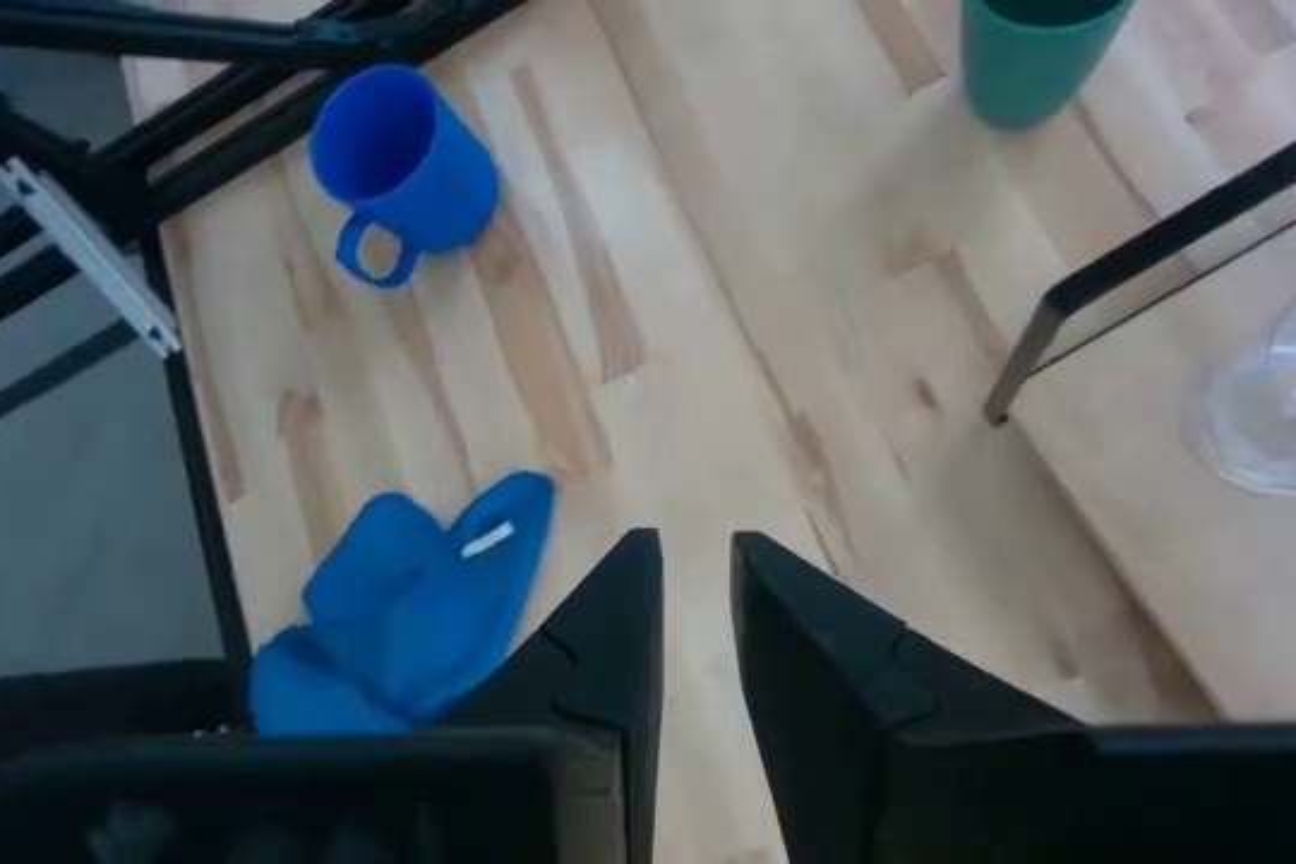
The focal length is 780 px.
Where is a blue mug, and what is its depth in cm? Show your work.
Position in the image: (380, 116)
Opposite edges: (341, 201), (467, 125)
Span in pixels = √((467 − 341)² + (201 − 125)²) = 147 px
Real span ≈ 8.6 cm
Depth = focal length × real span ÷ span in pixels = 780 × 8.6 ÷ 147 = 45.6 cm
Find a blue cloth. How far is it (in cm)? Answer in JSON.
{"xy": [416, 603], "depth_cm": 45.7}
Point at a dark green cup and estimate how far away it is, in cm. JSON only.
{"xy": [1035, 39], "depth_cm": 33.8}
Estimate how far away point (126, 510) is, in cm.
57.5
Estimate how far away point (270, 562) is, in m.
0.517
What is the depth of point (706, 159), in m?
0.481
